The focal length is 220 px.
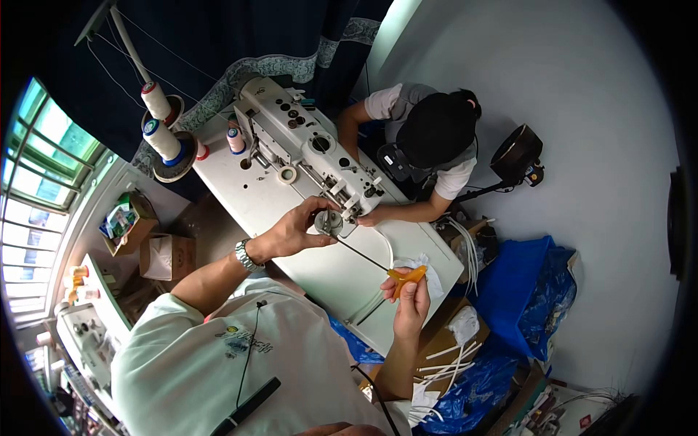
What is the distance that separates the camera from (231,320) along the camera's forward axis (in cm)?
30.7

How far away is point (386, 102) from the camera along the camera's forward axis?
66.8 cm

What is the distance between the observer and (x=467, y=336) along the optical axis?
0.950 m

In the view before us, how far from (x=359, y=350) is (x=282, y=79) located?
1409mm

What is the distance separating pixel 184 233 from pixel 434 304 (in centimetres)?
155.3

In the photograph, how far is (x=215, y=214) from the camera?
53.93 inches

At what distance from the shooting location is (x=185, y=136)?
1.196ft

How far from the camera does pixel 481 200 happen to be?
1.354 meters

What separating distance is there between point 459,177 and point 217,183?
85.7cm

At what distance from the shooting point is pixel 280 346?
0.956 ft

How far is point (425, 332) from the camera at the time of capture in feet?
3.871

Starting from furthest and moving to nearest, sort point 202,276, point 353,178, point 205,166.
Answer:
point 205,166, point 353,178, point 202,276

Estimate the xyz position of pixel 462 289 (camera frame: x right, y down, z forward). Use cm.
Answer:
(77.9, 42.9, 128.2)

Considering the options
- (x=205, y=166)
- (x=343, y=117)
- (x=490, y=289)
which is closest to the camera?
(x=205, y=166)

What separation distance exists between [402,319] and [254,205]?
23.46 inches

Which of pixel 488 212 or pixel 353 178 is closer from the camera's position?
pixel 353 178

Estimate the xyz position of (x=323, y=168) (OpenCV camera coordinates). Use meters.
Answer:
(-0.057, -0.152, 0.597)

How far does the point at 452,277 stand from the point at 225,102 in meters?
1.216

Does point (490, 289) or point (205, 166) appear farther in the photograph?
point (490, 289)

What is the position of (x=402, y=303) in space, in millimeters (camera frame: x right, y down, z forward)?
(94, 130, 339)

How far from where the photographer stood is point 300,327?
397mm

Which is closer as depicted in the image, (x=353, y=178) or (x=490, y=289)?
(x=353, y=178)

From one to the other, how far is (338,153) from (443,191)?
0.431 metres
